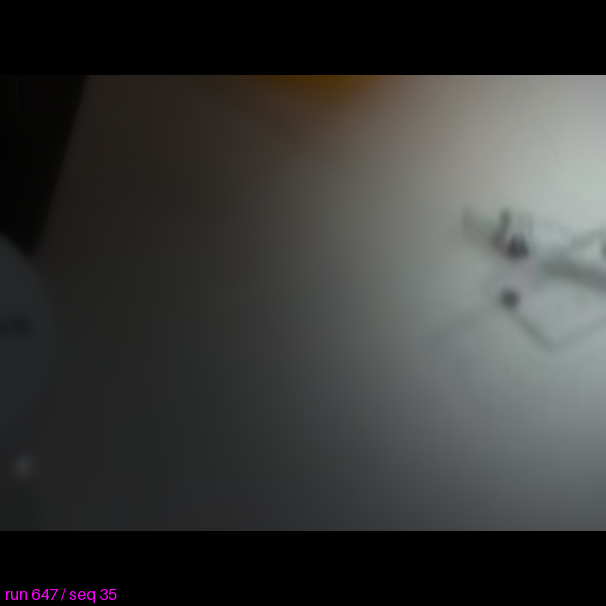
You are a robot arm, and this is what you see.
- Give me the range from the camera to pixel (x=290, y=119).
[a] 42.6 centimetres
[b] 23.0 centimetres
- a
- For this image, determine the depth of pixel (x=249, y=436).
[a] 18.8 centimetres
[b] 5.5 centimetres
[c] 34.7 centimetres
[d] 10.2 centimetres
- c
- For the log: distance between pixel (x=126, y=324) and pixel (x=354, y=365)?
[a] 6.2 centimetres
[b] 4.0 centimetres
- a
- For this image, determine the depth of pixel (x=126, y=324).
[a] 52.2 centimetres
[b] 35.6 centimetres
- b
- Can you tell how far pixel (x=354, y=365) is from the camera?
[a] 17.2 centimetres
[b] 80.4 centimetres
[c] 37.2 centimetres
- c
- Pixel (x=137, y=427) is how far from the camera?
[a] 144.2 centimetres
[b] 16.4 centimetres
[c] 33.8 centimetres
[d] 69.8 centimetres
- c
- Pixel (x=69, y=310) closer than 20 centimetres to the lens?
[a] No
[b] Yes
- a
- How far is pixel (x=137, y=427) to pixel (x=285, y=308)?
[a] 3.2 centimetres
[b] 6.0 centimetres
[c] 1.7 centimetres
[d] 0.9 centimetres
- b
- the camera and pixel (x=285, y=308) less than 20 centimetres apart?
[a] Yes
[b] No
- b
